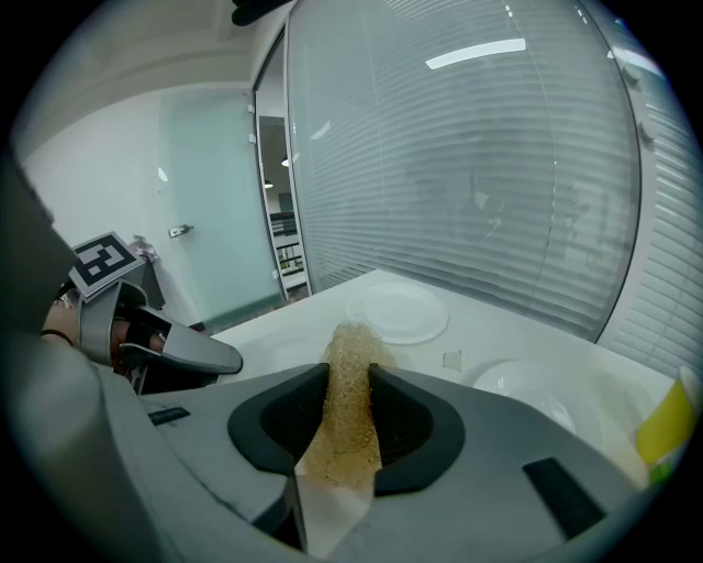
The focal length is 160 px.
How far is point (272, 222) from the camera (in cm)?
187.4
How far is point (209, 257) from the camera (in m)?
1.289
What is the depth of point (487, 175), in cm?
22.0
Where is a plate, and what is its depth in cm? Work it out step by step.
Location: (403, 313)
Edges: (347, 313), (447, 313)
Span in the image = 447 - 347 = 100 px
Real span ≈ 15.7 cm
Depth = focal length × real span / span in the image = 160 × 15.7 / 100 = 25.1 cm
